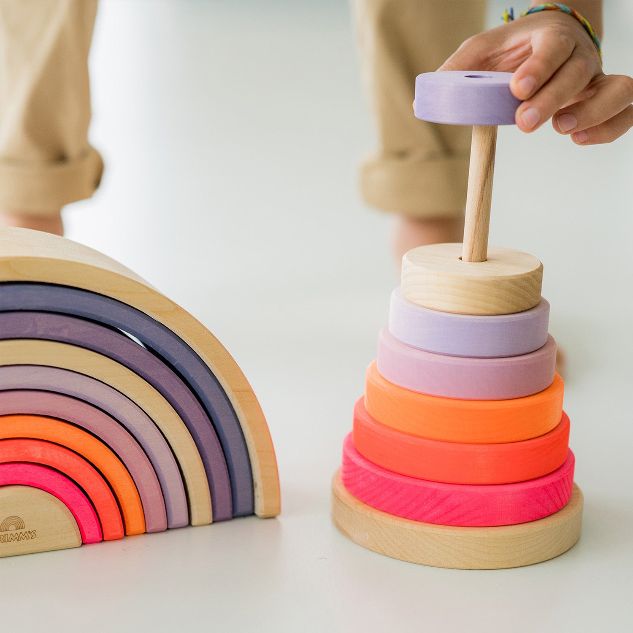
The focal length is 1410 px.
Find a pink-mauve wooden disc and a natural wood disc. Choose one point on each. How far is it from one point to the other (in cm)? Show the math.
Pink-mauve wooden disc: pixel (454, 493), depth ≈ 69.4 cm
Natural wood disc: pixel (455, 537), depth ≈ 69.7 cm
Difference across the image ≈ 2.2 cm
Depth difference = 69.7 - 69.4 = 0.3 cm
Total distance = √(difference across the image² + depth difference²) = √(2.2² + 0.3²) = 2.2 cm
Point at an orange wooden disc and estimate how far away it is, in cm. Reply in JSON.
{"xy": [458, 453], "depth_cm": 69.4}
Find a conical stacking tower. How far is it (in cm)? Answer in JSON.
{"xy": [461, 387], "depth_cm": 69.5}
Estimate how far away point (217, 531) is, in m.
0.738
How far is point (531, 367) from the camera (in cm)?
70.0
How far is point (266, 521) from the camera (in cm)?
74.9
